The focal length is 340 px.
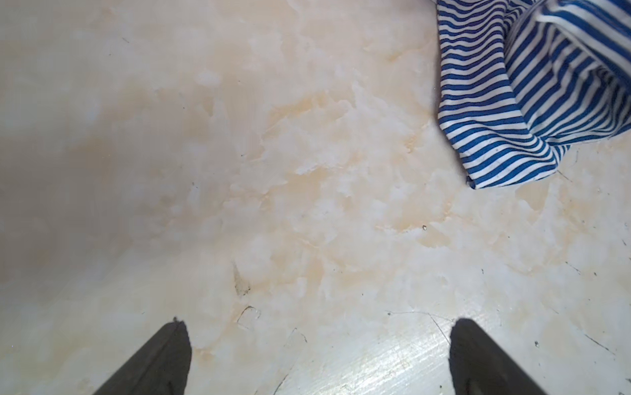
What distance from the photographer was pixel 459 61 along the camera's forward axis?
11.47 inches

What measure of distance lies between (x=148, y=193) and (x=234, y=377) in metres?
0.120

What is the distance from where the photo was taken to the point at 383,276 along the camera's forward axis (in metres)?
0.256

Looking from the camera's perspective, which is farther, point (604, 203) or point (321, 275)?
point (604, 203)

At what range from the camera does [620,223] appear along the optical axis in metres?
0.326

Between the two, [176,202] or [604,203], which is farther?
[604,203]

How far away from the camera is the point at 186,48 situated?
0.773ft

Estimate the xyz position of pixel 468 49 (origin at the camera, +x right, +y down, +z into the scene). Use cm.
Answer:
(13.9, -12.7, 29.3)

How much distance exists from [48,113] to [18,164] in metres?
0.033

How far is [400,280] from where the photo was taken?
0.259 meters

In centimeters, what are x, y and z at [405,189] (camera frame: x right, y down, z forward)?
(7.2, -0.8, 26.9)

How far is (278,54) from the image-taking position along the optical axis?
0.833ft

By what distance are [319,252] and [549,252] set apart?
0.675 feet

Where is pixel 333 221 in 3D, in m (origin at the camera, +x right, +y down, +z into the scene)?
(0.013, 0.015, 0.251)

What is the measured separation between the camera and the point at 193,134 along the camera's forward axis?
0.757 feet

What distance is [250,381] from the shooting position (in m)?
0.225

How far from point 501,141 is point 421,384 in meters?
0.187

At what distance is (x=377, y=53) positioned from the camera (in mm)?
278

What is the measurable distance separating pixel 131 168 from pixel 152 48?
0.082m

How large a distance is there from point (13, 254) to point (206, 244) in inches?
4.12
